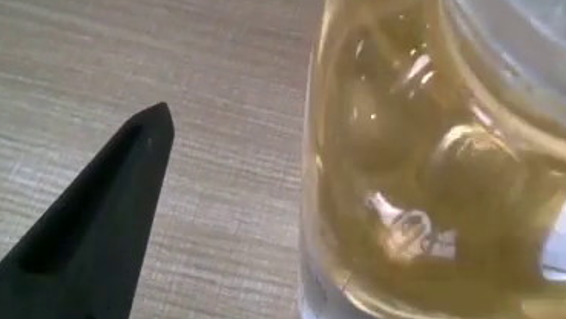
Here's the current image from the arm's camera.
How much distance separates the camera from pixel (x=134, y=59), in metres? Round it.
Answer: 0.26 metres
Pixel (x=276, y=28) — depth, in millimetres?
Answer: 270 millimetres
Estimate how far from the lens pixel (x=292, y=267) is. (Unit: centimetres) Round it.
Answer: 21 centimetres
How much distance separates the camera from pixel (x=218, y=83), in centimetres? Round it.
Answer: 25 centimetres
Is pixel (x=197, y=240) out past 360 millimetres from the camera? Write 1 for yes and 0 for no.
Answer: 0
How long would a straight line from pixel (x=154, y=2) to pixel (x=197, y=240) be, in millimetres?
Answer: 141 millimetres
